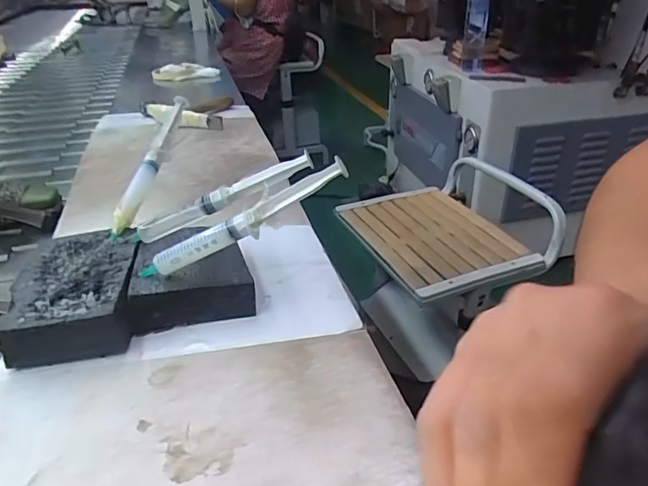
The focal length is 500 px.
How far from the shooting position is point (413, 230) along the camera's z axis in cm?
104.2

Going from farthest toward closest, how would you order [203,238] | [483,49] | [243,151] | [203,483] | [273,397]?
[483,49] → [243,151] → [203,238] → [273,397] → [203,483]

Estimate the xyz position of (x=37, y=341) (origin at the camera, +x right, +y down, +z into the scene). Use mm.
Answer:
(-186, 64, 333)

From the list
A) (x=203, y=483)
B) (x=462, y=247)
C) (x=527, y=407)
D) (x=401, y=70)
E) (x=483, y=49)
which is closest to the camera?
(x=527, y=407)

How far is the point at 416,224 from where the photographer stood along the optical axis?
3.477 feet

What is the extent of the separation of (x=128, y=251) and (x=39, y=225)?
0.954 feet

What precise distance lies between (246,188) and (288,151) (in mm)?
2216

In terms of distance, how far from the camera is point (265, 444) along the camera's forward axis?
282 millimetres

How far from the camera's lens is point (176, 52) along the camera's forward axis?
1.890 m

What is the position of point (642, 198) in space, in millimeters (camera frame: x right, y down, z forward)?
(206, -29, 312)

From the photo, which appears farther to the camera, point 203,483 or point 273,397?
point 273,397

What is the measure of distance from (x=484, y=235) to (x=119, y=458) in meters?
0.897

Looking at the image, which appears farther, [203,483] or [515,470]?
[203,483]

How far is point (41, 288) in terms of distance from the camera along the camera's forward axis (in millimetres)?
368

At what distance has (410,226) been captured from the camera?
1057 millimetres

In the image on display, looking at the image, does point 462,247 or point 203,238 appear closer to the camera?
point 203,238

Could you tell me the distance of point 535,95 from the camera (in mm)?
1363

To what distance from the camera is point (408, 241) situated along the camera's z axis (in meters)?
1.010

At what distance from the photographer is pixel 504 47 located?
150.6 cm

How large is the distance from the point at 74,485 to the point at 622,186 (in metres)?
0.385

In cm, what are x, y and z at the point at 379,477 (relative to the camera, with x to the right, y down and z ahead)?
(2.9, 12.4, 26.3)

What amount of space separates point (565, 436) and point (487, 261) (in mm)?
895

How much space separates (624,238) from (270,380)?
0.231m
